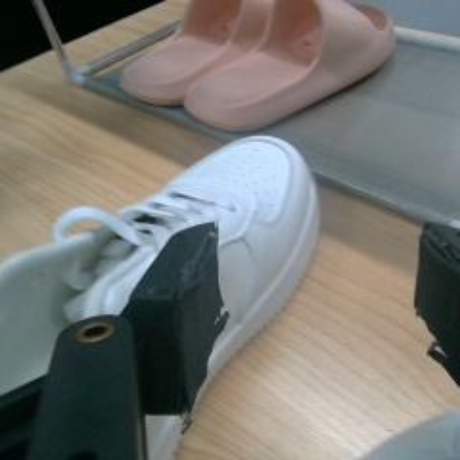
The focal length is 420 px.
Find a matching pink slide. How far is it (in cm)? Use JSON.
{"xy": [259, 56], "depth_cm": 41.5}
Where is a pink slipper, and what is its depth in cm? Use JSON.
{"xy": [330, 37], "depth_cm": 37.4}
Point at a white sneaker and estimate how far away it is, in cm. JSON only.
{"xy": [62, 282], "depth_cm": 17.5}
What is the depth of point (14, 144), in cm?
40.4
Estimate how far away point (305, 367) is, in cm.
22.4
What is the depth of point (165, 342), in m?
0.071
